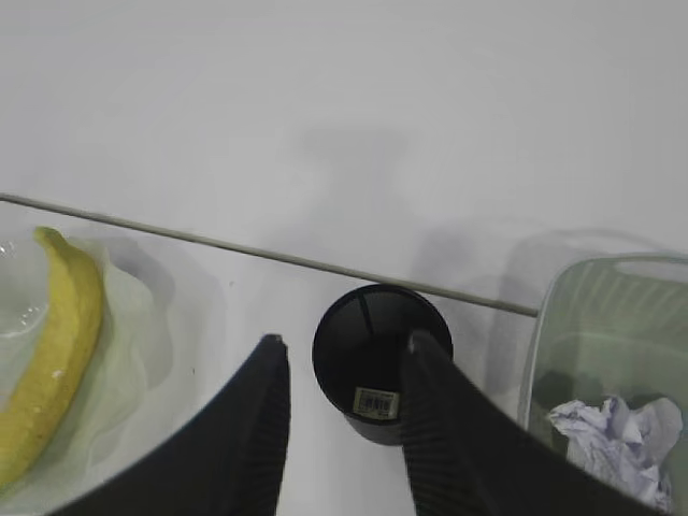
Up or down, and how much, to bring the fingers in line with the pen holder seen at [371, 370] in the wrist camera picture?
Moving 18.3 cm down aligns it.
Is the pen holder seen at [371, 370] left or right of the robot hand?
Right, I think.
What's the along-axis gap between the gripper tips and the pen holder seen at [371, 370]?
Roughly 22.1 cm ahead of the tips.
